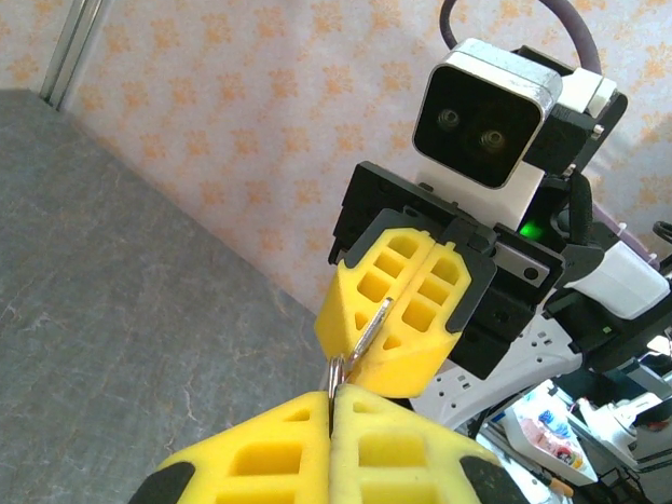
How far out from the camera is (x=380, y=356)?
136 millimetres

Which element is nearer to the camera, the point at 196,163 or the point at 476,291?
the point at 476,291

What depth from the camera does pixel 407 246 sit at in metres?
0.170

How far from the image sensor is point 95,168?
0.692 metres

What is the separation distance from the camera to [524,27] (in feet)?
2.031

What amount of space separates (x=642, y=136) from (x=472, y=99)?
652mm

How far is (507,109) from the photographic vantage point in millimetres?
145

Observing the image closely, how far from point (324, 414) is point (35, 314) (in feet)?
1.622

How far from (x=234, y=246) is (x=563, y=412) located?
2.865 feet

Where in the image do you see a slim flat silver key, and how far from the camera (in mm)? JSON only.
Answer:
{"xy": [374, 326], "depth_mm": 140}

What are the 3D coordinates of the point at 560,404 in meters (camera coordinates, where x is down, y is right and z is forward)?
(0.377, 0.555, 1.045)

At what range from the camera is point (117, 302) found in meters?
0.530

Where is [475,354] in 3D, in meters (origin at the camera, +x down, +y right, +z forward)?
(0.049, 0.066, 0.201)

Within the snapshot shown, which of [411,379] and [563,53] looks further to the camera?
[563,53]

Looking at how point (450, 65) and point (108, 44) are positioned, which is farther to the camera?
point (108, 44)

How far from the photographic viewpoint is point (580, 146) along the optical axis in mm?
150

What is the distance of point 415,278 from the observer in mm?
156

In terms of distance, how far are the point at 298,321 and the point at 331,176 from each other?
0.861ft
